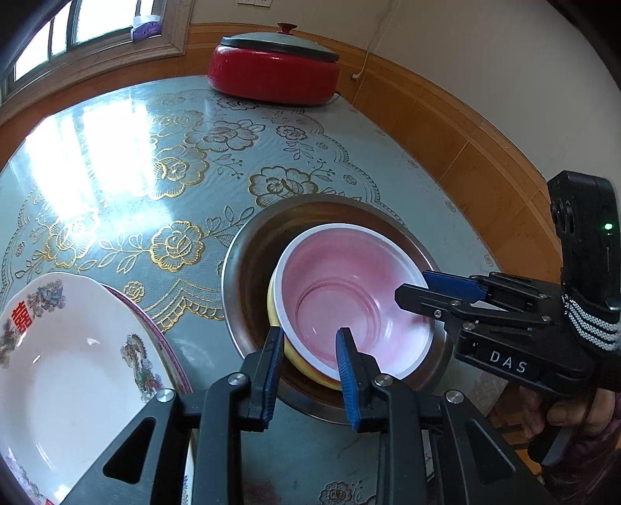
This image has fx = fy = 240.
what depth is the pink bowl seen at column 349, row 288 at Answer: Its depth is about 19.6 cm.
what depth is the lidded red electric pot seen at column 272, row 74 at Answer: Its depth is about 36.0 cm.
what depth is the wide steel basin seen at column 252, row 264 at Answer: Its depth is about 15.3 cm.
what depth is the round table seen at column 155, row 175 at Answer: Its depth is about 23.4 cm.
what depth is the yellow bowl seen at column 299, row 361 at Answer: Its depth is about 12.0 cm.
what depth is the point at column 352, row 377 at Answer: Its depth is about 8.3 cm.
